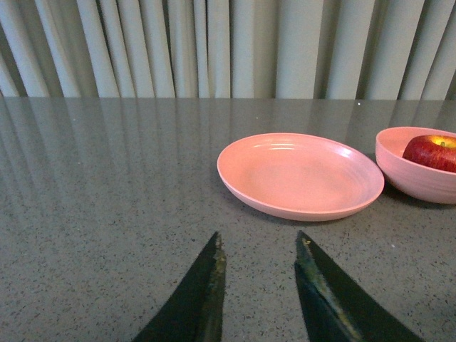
Robot, how far are your fingertips from the plate located at [293, 176]? Measure in cm.

27.8 cm.

Identify whether the apple is left or right of the gripper in the image.

Right.

State the lateral offset of the bowl located at [425, 183] with respect to the gripper tips. Measure in cm.

19.4 cm to the right.

How far ahead, along the approach direction, is the bowl located at [425, 183] from the gripper fingers? Measure in cm.

16.9 cm.

